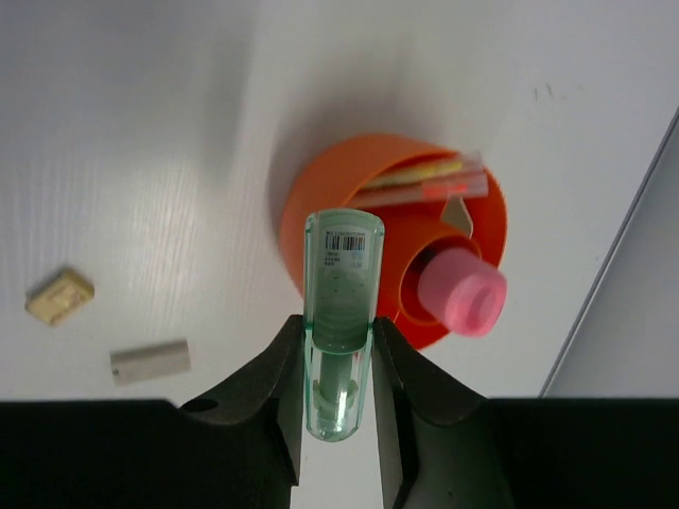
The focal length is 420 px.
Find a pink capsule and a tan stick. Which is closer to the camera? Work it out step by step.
Pink capsule: pixel (460, 296), depth ≈ 21.8 cm
Tan stick: pixel (150, 361), depth ≈ 31.1 cm
Compare the depths: 21.8 < 31.1
Closer: pink capsule
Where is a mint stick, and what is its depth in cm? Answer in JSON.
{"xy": [342, 306], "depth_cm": 13.2}
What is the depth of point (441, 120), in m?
0.345
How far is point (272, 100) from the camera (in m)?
0.281
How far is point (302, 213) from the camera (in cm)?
26.7
